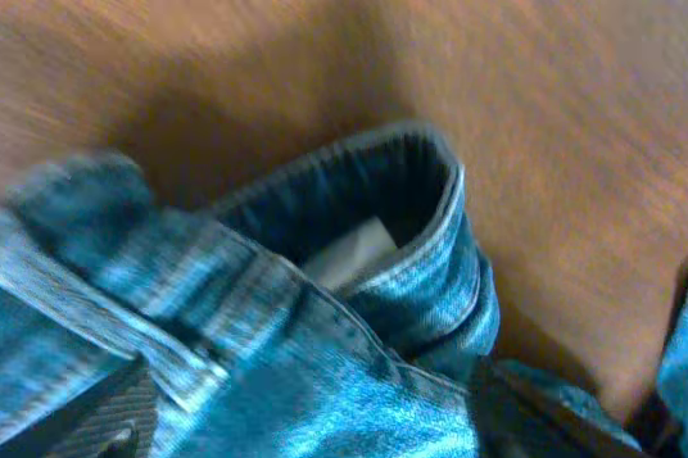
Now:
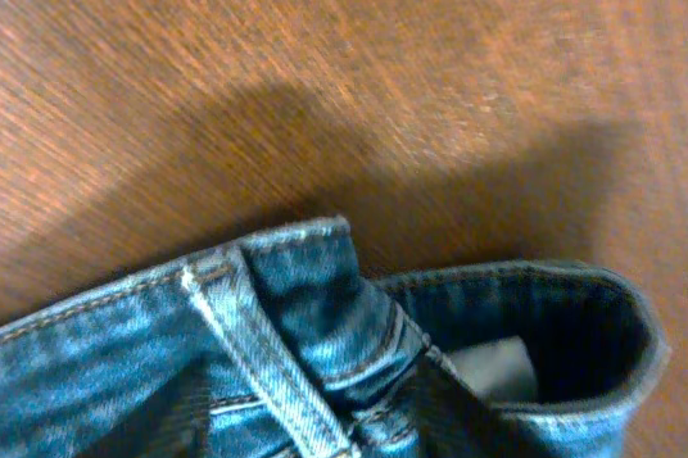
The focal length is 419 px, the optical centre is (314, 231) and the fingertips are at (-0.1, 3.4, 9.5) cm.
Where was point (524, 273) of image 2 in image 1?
[343, 155]
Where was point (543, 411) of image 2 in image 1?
[376, 272]
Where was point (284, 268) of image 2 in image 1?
[59, 210]
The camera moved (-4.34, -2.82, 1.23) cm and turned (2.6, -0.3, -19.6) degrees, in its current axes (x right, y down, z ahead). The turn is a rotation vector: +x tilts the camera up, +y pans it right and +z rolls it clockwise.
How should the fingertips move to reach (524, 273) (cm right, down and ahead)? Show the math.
Match in image 1: (343, 155)
Lens distortion: small
Corrected for the turn = (343, 155) rotated by (-2.6, 0.3, 19.6) degrees = (365, 188)
Shift in x = 365 − 524 = -159 px
Pixels from centre = 365 − 314 = 51 px
Depth = (focal length × move right − pixels from centre × move ahead) / shift = (419 × (-4.34) − 51 × 1.23) / (-159) = (-1818.46 − 62.73) / (-159) = -1881.19 / (-159) = 11.8 cm
Right of the camera = (x − centre x) × depth / focal length = (524 − 314) × 11.8 / 419 = 5.9 cm
Down from the camera = (y − centre y) × depth / focal length = (273 − 231) × 11.8 / 419 = 1.2 cm
From the fingertips = (right, down, depth) − fingertips = (5.9, 1.2, 11.8) − (-0.1, 3.4, 9.5) = (6.0, -2.2, 2.3) cm
Between the fingers? no
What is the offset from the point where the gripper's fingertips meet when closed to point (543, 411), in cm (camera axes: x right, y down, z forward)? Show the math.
Match in image 1: (376, 272)
Lens distortion: small
Corrected for the turn = (376, 272) rotated by (-2.6, 0.3, 19.6) degrees = (358, 310)
Shift in x = 358 − 543 = -185 px
Pixels from centre = 358 − 314 = 44 px
Depth = (focal length × move right − pixels from centre × move ahead) / shift = (419 × (-4.34) − 44 × 1.23) / (-185) = (-1818.46 − 54.12) / (-185) = -1872.58 / (-185) = 10.1 cm
Right of the camera = (x − centre x) × depth / focal length = (543 − 314) × 10.1 / 419 = 5.5 cm
Down from the camera = (y − centre y) × depth / focal length = (411 − 231) × 10.1 / 419 = 4.3 cm
From the fingertips = (right, down, depth) − fingertips = (5.5, 4.3, 10.1) − (-0.1, 3.4, 9.5) = (5.6, 0.9, 0.6) cm
Between the fingers? no
